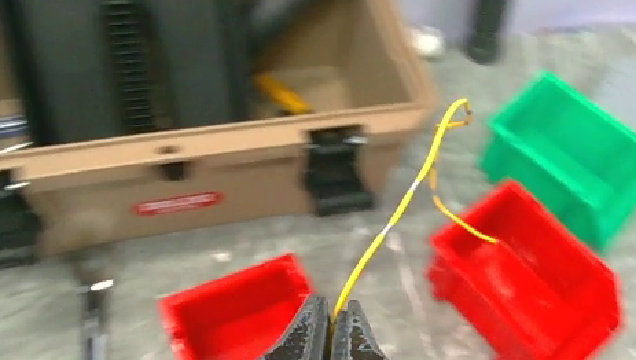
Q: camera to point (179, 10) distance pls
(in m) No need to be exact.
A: 0.58
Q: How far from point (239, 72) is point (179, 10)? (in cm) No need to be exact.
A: 8
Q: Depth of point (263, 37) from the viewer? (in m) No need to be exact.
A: 0.61
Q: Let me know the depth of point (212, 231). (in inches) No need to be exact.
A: 24
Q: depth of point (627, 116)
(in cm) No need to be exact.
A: 69
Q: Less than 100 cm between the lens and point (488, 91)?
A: Yes.
